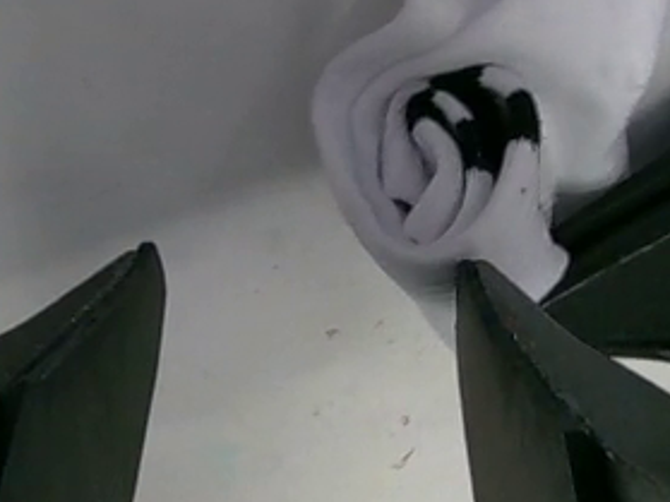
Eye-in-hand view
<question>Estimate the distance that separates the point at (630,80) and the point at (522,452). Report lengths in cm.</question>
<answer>9.6</answer>
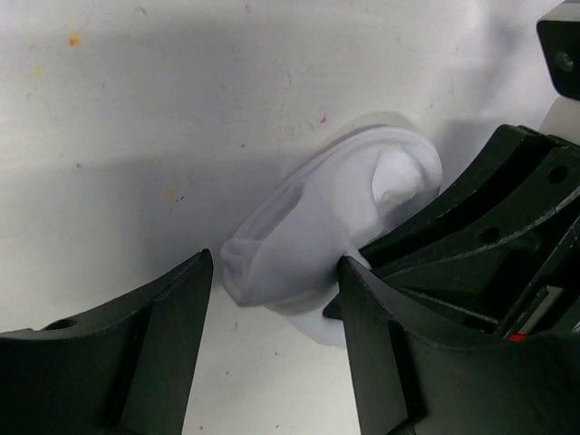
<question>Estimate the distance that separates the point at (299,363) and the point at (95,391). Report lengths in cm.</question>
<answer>16.7</answer>
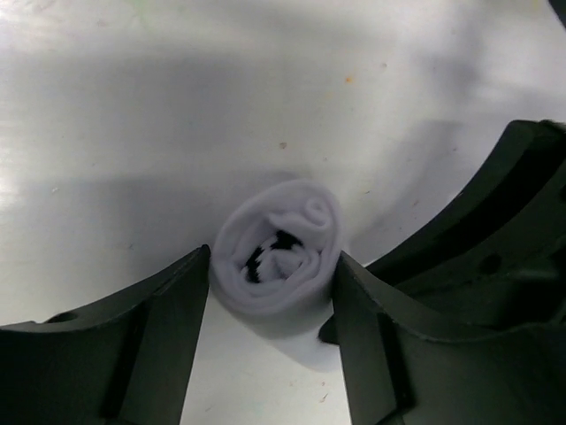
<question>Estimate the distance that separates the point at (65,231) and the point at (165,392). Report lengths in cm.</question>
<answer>6.6</answer>
